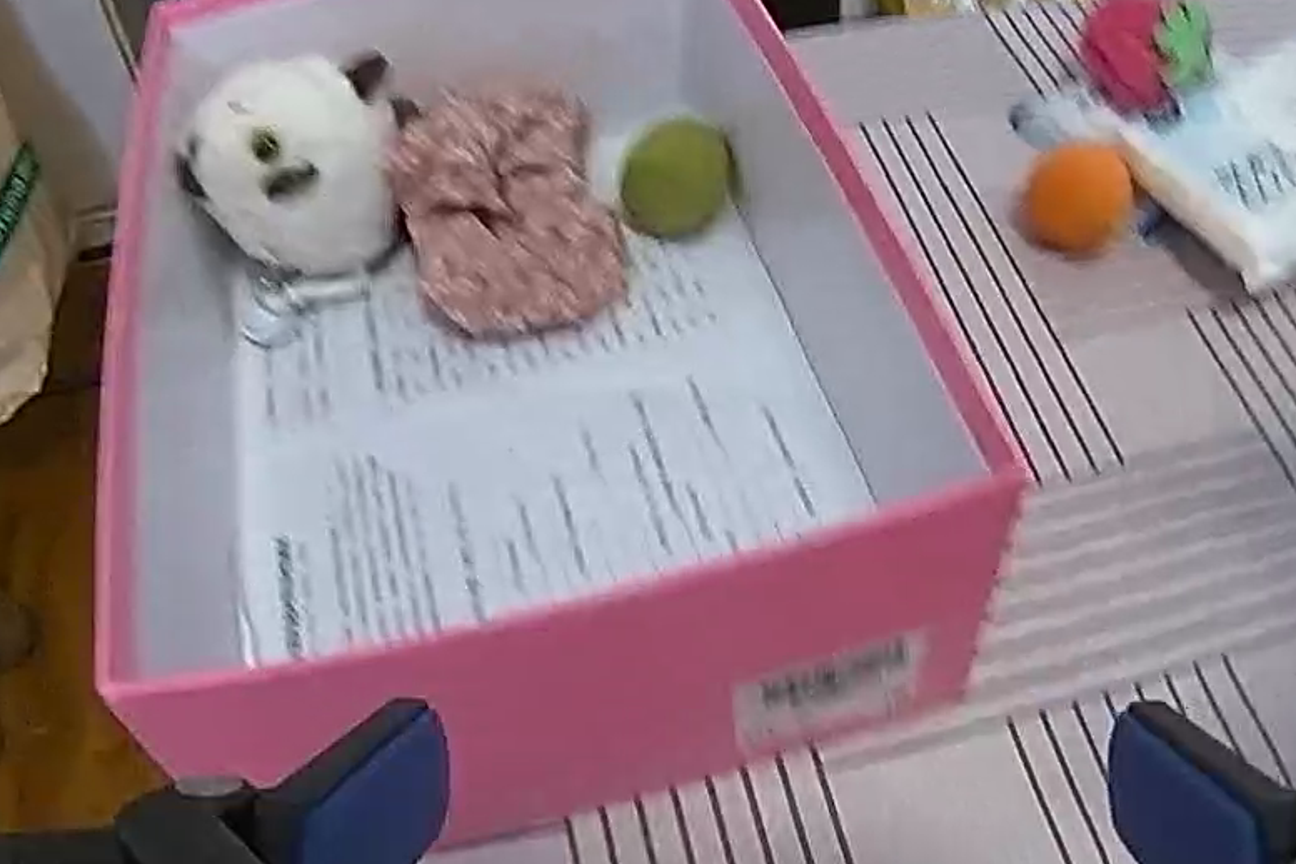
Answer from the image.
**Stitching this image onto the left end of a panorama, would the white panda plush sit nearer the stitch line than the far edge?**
no

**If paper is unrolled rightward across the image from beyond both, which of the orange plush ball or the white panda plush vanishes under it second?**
the orange plush ball

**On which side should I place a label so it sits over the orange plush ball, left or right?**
right

